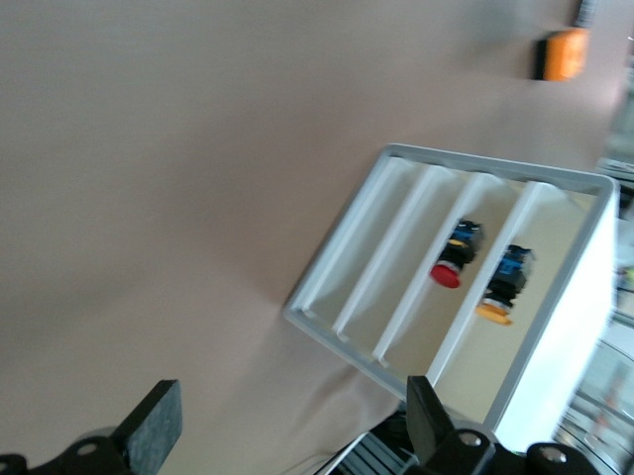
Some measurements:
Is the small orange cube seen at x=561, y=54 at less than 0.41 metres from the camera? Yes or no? No
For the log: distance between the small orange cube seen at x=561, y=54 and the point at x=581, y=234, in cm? Approximately 55.1 centimetres
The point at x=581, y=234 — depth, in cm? Approximately 37.0 centimetres
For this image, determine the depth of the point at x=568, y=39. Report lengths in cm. Approximately 72.0 centimetres
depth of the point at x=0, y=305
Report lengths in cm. Approximately 30.7 centimetres
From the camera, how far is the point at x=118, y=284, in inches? Approximately 14.3 inches
